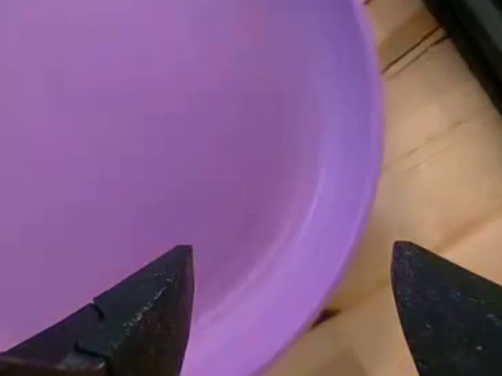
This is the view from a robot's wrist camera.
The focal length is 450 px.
[request] Operator question: how far should I jog the arm left/right and up/down to center on the purple plate at (76, 143)?
A) 7.5 centimetres to the right, 1.2 centimetres up
B) 7.5 centimetres to the left, 1.2 centimetres up
[reply] B
[request] tcp to the purple plate at (76, 143) along the approach axis, how far
A) 25.5 centimetres
B) 12.7 centimetres
C) 6.3 centimetres
D) 3.1 centimetres
[reply] C
